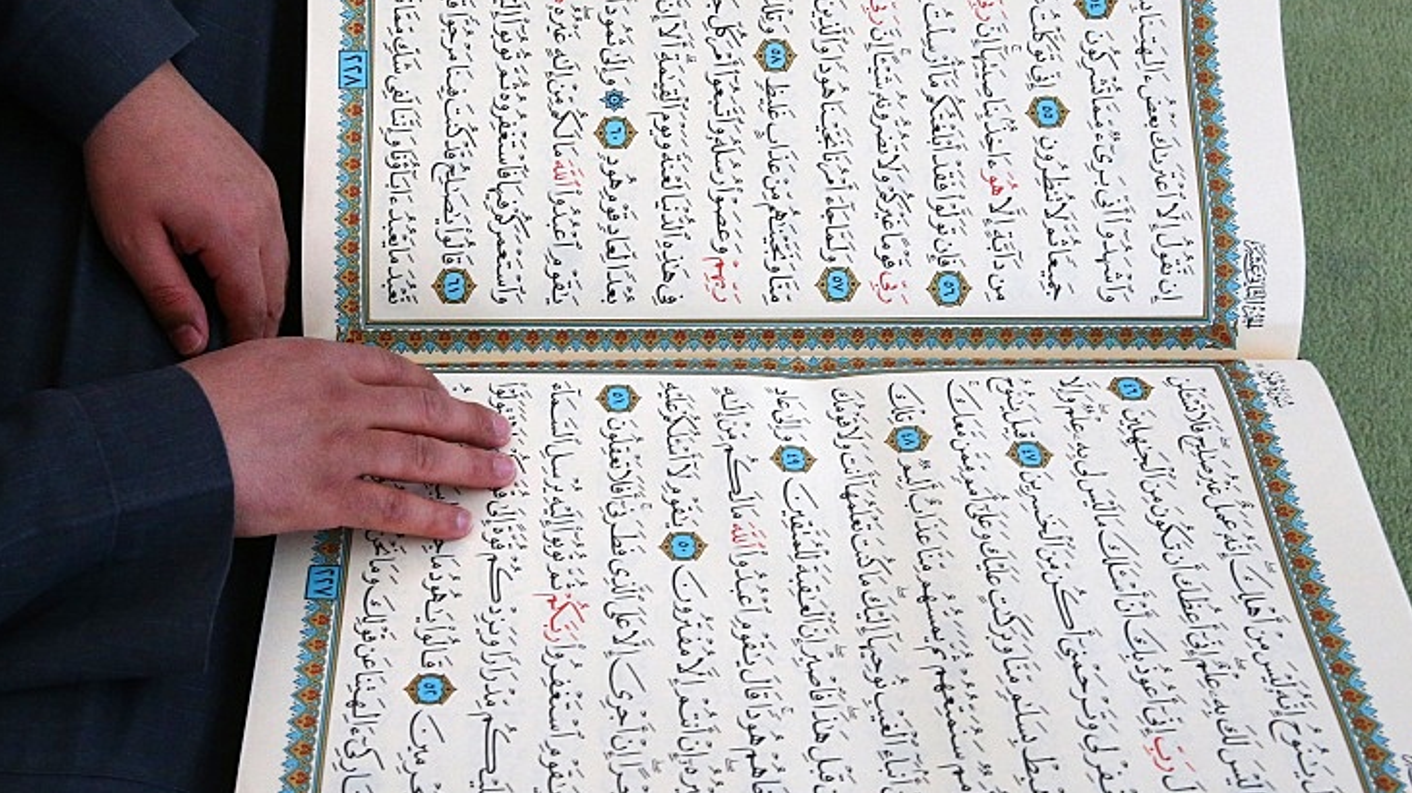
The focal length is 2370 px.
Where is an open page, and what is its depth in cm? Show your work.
Position in the image: (799, 39)
Endpoints: (312, 31), (1279, 47)
Apparent size = sqrt((1279 - 312)^2 + (47 - 31)^2) = 967 px
Actual size: about 42.0 cm
Depth = focal length * actual size / apparent size = 2370 * 42.0 / 967 = 102.9 cm
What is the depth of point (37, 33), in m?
0.992
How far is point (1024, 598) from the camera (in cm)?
91.5
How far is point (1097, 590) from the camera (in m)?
0.915
